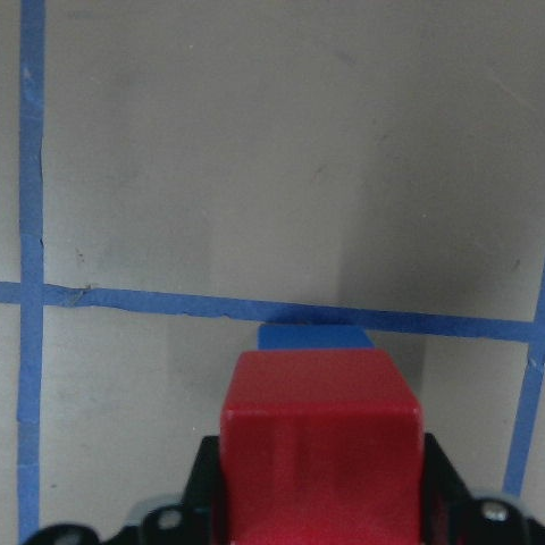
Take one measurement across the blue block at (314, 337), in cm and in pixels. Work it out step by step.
Real span ≈ 4.7 cm
Edge pixels: (258, 337), (368, 337)
Apparent span = 368 − 258 = 110 px
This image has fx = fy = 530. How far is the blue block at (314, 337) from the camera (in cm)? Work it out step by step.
Depth = focal length × real span / apparent span = 530 × 4.7 / 110 = 22.6 cm
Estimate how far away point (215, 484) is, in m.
0.129
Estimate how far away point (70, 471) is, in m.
0.253
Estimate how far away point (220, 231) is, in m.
0.235
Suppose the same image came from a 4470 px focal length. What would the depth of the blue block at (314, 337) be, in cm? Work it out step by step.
Depth = focal length × real span / apparent span = 4470 × 4.7 / 110 = 191.0 cm
